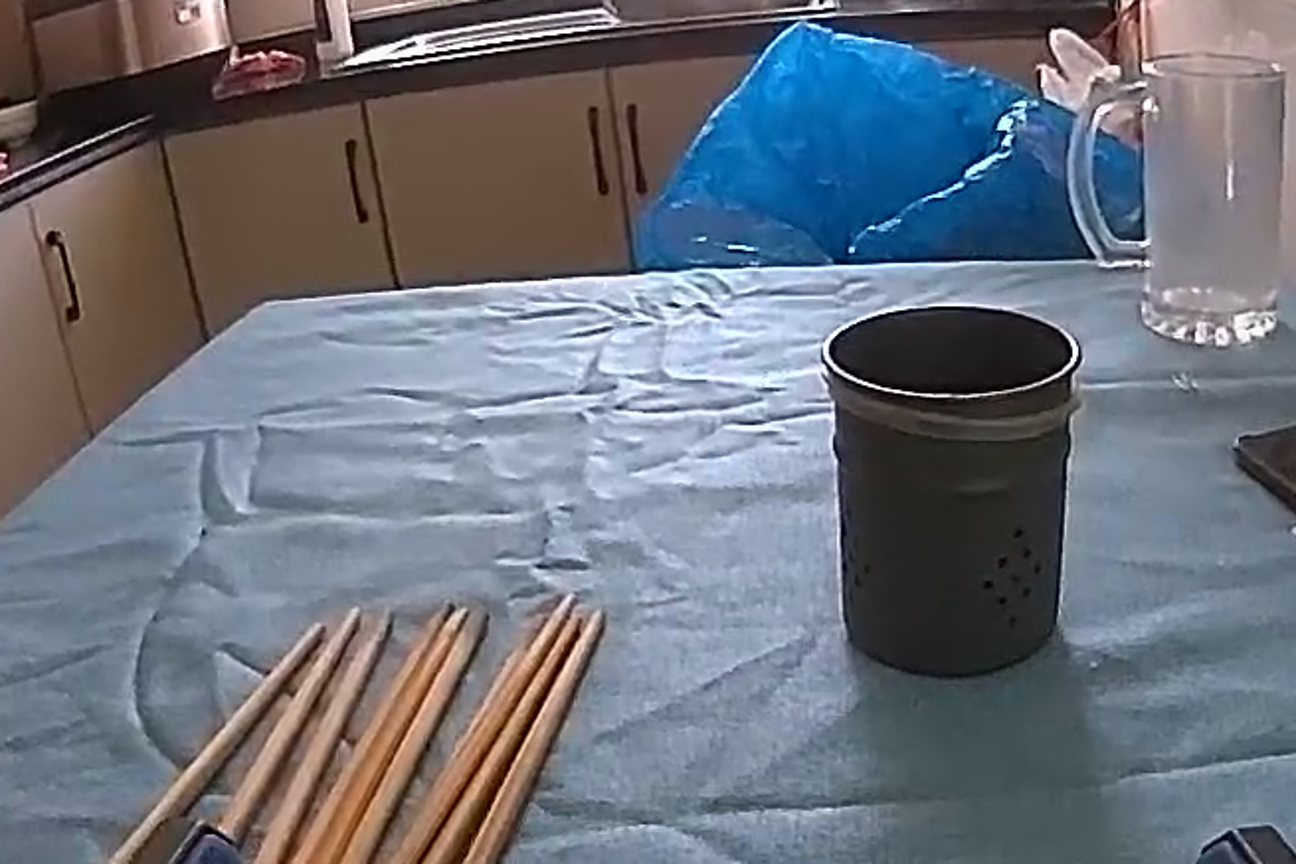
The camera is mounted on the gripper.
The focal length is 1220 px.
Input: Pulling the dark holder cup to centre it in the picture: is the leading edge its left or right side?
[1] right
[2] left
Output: 2
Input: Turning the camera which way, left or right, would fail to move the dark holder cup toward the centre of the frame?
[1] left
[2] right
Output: 1
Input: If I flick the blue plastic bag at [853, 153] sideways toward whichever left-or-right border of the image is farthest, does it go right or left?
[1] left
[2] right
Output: 1
